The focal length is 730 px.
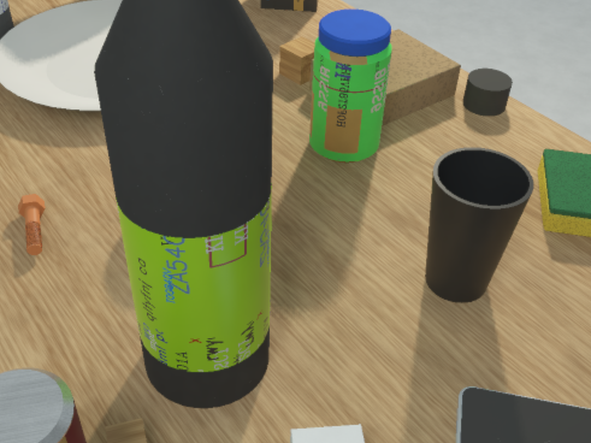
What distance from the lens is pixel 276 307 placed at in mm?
551

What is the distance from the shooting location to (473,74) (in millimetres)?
761

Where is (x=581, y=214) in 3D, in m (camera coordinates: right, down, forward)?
(0.237, -0.005, 0.607)

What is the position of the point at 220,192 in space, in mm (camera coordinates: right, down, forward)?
(-38, -15, 364)

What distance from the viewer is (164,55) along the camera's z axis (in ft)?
1.06

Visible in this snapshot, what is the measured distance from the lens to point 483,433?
0.47 meters

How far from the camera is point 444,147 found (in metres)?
0.71

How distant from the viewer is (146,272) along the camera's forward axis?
407mm

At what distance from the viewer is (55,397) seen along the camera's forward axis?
32.8 centimetres

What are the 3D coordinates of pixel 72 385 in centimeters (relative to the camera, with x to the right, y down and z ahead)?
(-15.2, 11.2, 49.2)

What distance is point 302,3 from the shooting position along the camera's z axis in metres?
0.92

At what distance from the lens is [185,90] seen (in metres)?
0.33

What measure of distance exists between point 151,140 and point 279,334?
23.4 centimetres
